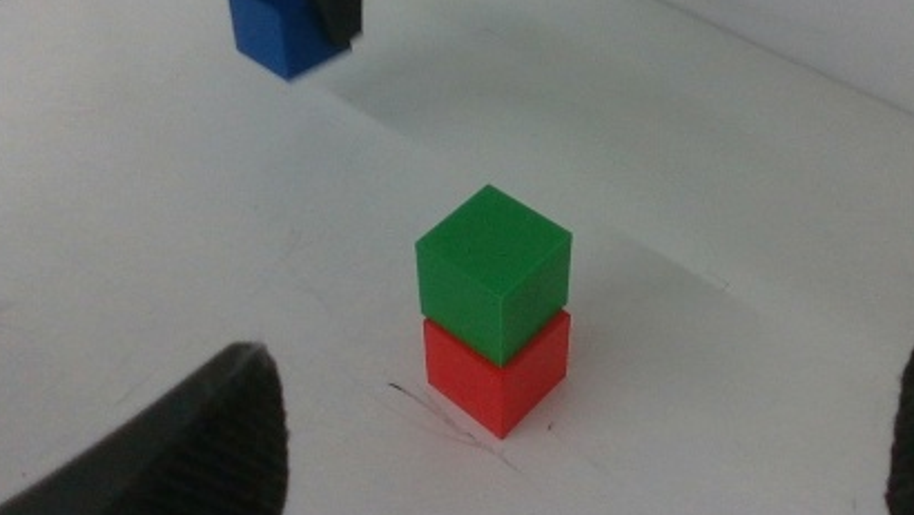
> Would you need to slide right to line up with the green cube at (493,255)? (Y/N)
N
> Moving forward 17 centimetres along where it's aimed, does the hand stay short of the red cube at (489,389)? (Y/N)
Y
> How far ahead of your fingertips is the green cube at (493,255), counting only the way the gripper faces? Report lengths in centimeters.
29.5 centimetres
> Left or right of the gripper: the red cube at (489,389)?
Left
